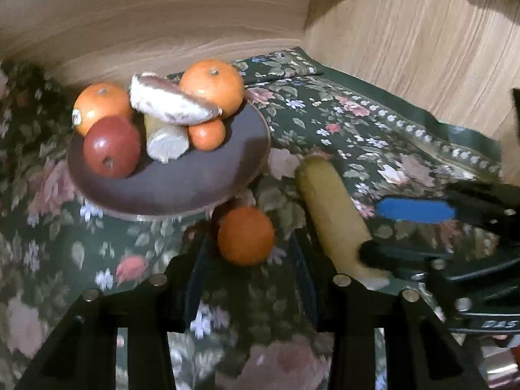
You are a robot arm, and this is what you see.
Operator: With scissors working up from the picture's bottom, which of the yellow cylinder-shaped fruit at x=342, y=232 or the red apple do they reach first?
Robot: The yellow cylinder-shaped fruit.
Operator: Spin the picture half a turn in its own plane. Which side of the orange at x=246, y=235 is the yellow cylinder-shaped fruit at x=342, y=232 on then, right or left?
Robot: Left.
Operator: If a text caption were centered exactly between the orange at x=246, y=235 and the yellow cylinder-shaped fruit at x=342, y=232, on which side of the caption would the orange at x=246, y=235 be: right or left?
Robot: Left.
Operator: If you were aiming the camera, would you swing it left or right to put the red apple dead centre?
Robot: Left.
